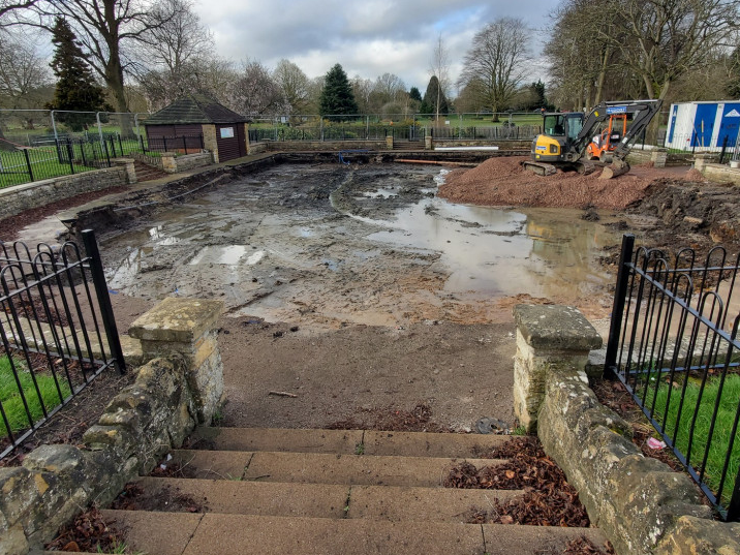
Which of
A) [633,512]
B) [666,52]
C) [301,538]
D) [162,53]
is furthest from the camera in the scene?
[162,53]

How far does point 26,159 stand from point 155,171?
5444mm

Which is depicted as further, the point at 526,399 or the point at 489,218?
the point at 489,218

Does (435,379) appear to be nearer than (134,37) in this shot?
Yes

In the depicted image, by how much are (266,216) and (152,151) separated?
1217 centimetres

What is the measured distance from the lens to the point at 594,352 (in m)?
3.71

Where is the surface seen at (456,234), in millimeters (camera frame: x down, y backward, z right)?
(-1170, -10815, 2250)

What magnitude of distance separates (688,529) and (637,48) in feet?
95.8

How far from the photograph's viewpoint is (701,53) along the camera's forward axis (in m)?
19.0

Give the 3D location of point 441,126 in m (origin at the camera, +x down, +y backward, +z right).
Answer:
(-11.47, -30.72, 5.44)

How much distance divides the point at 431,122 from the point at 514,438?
122 feet

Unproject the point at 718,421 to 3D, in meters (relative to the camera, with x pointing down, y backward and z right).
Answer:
(1.02, -3.05, 2.51)

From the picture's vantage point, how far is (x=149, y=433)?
9.94ft

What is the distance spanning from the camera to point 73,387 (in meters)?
3.89

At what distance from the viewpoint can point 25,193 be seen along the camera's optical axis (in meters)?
12.3

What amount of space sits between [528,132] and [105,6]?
27.4m

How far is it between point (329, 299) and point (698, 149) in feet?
76.8

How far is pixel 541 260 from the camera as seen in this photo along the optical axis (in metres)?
8.83

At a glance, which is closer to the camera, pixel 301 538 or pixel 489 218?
pixel 301 538

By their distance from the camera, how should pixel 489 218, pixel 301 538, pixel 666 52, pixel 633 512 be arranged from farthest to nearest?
pixel 666 52
pixel 489 218
pixel 301 538
pixel 633 512

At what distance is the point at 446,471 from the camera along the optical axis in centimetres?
293

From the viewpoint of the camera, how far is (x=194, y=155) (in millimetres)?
20404

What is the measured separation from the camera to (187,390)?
3.54 metres
